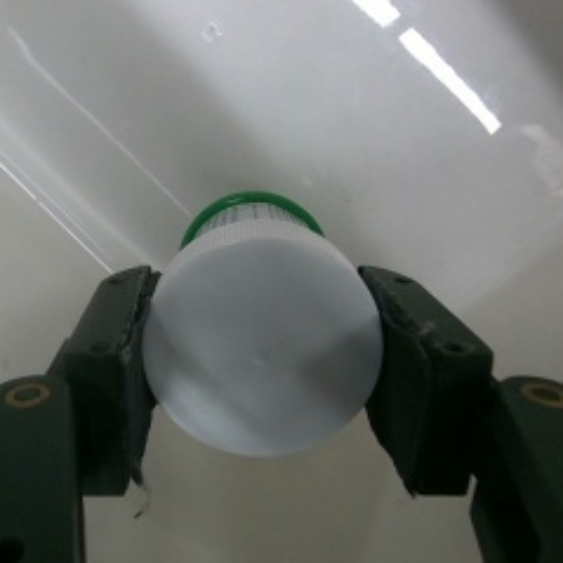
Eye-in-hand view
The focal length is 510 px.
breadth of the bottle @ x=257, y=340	0.04 m
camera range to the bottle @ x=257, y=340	0.08 m
